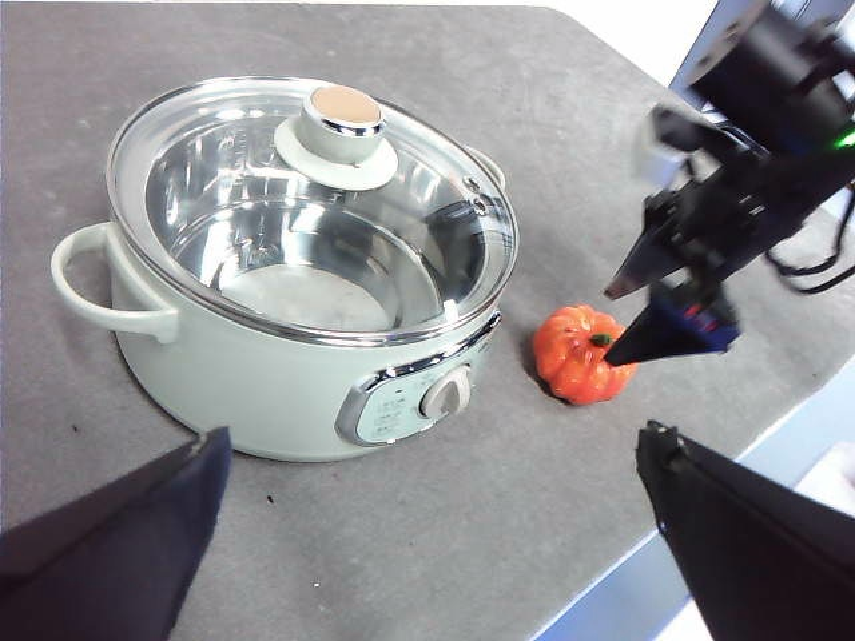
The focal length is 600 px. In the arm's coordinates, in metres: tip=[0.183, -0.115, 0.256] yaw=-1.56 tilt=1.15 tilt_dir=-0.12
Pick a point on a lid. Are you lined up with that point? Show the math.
Lid: pixel (295, 203)
Going straight down, the gripper lands: below the picture
Error right in the picture ≈ -0.062 m
Error up in the picture ≈ 0.317 m
Picture right, in the arm's axes = (cos(yaw), sin(yaw)) = (cos(-1.56), sin(-1.56)) = (0.011, -1.000)
Picture up, in the arm's axes = (-sin(yaw), cos(yaw)) = (1.000, 0.011)
Move = error right × picture right + error up × picture up = -0.062 × (0.011, -1.000) + 0.317 × (1.000, 0.011) = (0.316, 0.065) m
Target = tip + move = (0.183, -0.115) + (0.316, 0.065) = (0.499, -0.050) m
Distance to move = √(0.316² + 0.065²) = 0.323 m
Lined up (within 0.02 m)? 0.323 ≥ 0.02, so no
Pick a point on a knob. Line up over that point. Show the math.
Knob: pixel (446, 397)
Going straight down, the gripper lands: below the picture
Error right in the picture ≈ 0.052 m
Error up in the picture ≈ 0.144 m
Picture right, in the arm's axes = (cos(yaw), sin(yaw)) = (cos(-1.56), sin(-1.56)) = (0.011, -1.000)
Picture up, in the arm's axes = (-sin(yaw), cos(yaw)) = (1.000, 0.011)
Move = error right × picture right + error up × picture up = 0.052 × (0.011, -1.000) + 0.144 × (1.000, 0.011) = (0.145, -0.050) m
Target = tip + move = (0.183, -0.115) + (0.145, -0.050) = (0.328, -0.165) m
Distance to move = √(0.145² + (-0.050)²) = 0.153 m
Lined up to begin with (within 0.02 m)? 0.153 ≥ 0.02, so no
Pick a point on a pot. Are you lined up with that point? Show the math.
Pot: pixel (310, 250)
Going straight down, the gripper lands: below the picture
Error right in the picture ≈ -0.046 m
Error up in the picture ≈ 0.317 m
Picture right, in the arm's axes = (cos(yaw), sin(yaw)) = (cos(-1.56), sin(-1.56)) = (0.011, -1.000)
Picture up, in the arm's axes = (-sin(yaw), cos(yaw)) = (1.000, 0.011)
Move = error right × picture right + error up × picture up = -0.046 × (0.011, -1.000) + 0.317 × (1.000, 0.011) = (0.316, 0.049) m
Target = tip + move = (0.183, -0.115) + (0.316, 0.049) = (0.499, -0.066) m
Distance to move = √(0.316² + 0.049²) = 0.320 m
Lined up (within 0.02 m)? 0.320 ≥ 0.02, so no
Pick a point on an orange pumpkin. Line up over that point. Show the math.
Orange pumpkin: pixel (575, 339)
Going straight down, the gripper lands: below the picture
Error right in the picture ≈ 0.171 m
Error up in the picture ≈ 0.252 m
Picture right, in the arm's axes = (cos(yaw), sin(yaw)) = (cos(-1.56), sin(-1.56)) = (0.011, -1.000)
Picture up, in the arm's axes = (-sin(yaw), cos(yaw)) = (1.000, 0.011)
Move = error right × picture right + error up × picture up = 0.171 × (0.011, -1.000) + 0.252 × (1.000, 0.011) = (0.254, -0.168) m
Target = tip + move = (0.183, -0.115) + (0.254, -0.168) = (0.437, -0.283) m
Distance to move = √(0.254² + (-0.168)²) = 0.305 m
Lined up to begin with (within 0.02 m)? 0.305 ≥ 0.02, so no
